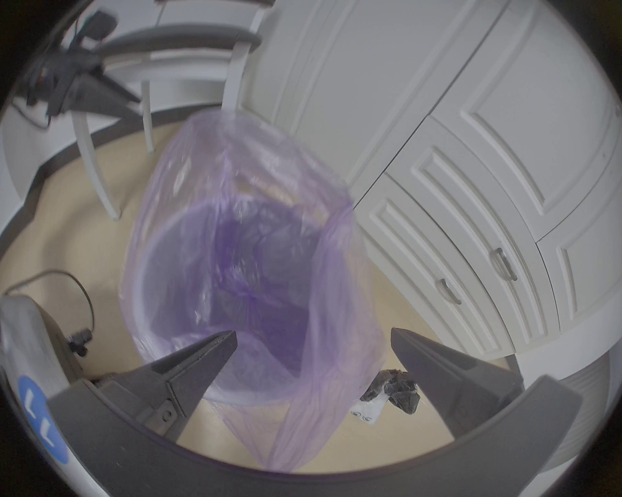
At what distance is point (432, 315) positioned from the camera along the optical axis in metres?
0.495

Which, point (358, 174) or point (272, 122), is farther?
point (272, 122)

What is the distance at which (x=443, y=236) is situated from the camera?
369 mm

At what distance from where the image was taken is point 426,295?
47.5 cm

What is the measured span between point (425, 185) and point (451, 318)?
44.7cm

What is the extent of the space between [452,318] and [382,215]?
42.4cm

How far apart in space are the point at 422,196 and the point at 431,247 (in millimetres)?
145

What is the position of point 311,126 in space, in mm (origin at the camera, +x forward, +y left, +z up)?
(473, -3, 397)

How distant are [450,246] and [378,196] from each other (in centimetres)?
24.3

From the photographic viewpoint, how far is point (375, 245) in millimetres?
546

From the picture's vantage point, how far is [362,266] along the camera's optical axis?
53.2cm

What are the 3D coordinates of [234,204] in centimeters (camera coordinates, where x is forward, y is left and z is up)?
(19.0, 9.3, 5.3)

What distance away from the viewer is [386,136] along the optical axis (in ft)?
1.161

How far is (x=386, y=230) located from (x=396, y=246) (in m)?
0.059

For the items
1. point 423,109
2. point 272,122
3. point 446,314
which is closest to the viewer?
point 423,109

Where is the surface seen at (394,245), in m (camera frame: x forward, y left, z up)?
(0.484, -0.257, 0.010)

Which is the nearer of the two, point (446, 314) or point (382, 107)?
point (382, 107)

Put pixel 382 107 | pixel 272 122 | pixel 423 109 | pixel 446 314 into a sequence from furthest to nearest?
1. pixel 272 122
2. pixel 446 314
3. pixel 382 107
4. pixel 423 109

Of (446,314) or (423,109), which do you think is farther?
(446,314)

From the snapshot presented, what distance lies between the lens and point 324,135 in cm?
46.2

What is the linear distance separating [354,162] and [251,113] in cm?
55.4

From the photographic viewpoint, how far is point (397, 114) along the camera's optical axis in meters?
0.305

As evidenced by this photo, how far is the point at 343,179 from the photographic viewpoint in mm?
502
